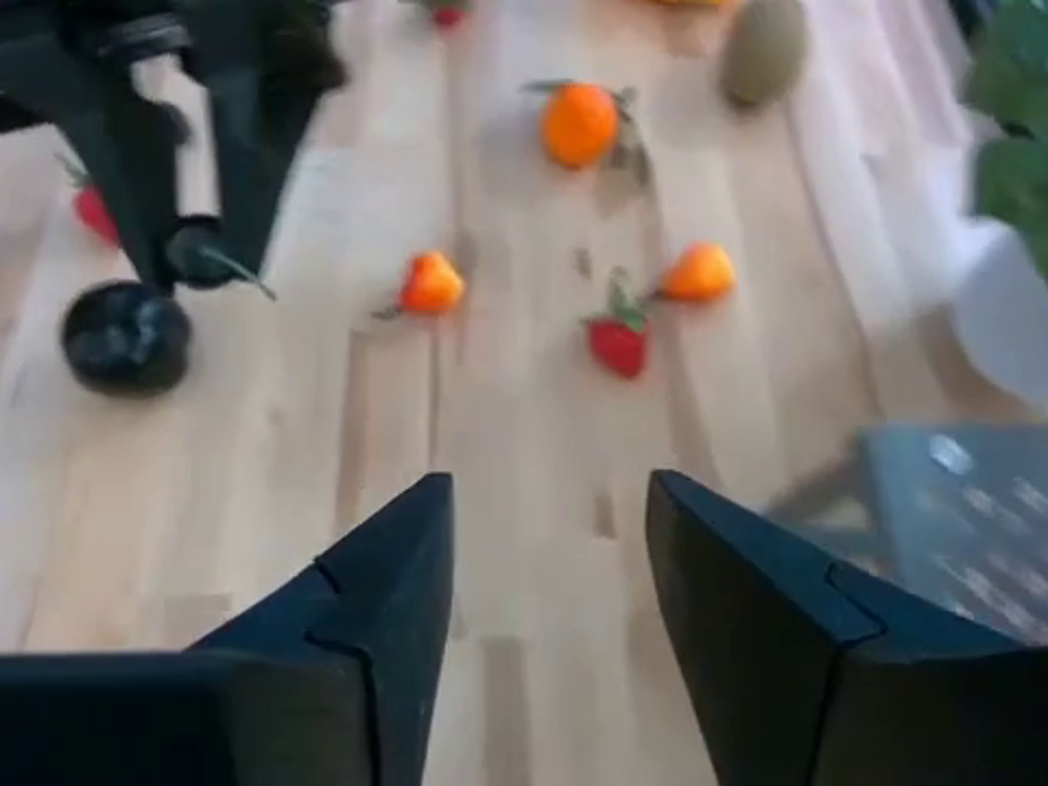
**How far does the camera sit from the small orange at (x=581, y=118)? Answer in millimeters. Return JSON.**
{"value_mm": 402}

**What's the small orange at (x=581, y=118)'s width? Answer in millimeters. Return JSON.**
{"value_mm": 44}

